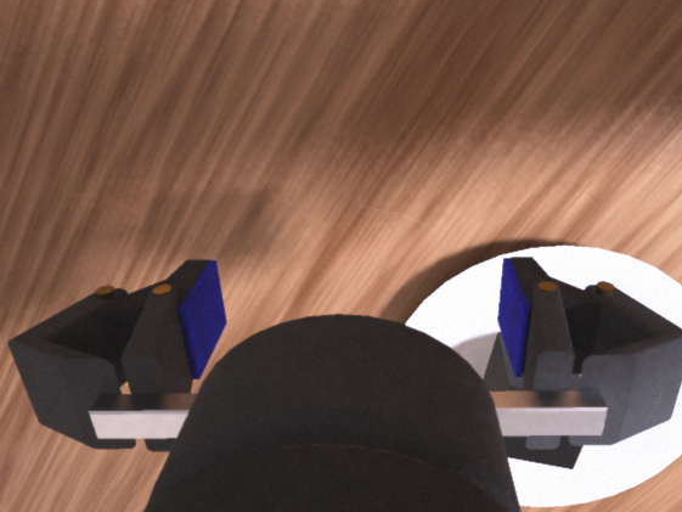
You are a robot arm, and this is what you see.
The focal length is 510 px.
Prompt: In the gripper's own coordinates, how far up or down is point column 629, row 45 from its approach axis? (Unit: metres) Answer in JSON. Use signs: + is up.
Response: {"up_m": 0.063}

Prompt: Is point column 330, row 270 on the gripper's line, within 0.037 m? Answer in JSON.
Response: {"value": false}

Prompt: To get my fingers lined up with point column 629, row 45, which way and how far do I move sideways? (Unit: metres) Answer in JSON. Count right as positive.
Response: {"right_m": 0.112}

Prompt: How far is point column 629, row 45 in front of your fingers, counting only the gripper's forward direction? (Unit: metres) Answer in JSON.
Response: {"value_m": 0.096}

